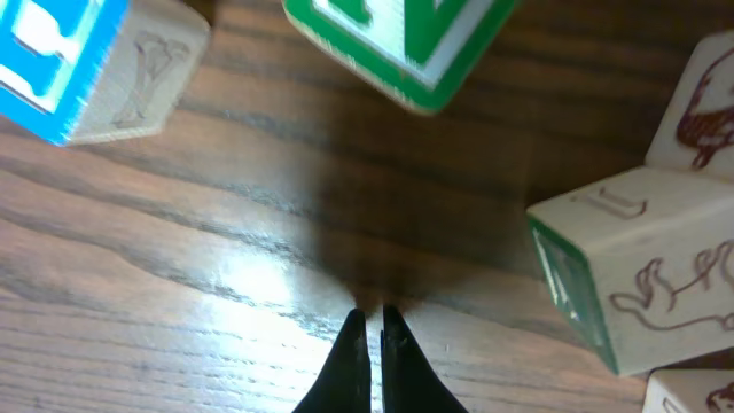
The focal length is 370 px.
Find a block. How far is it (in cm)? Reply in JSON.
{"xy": [633, 235], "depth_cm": 6.5}
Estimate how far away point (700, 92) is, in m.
0.077
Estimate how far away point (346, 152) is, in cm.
9.1
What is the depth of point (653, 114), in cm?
8.6
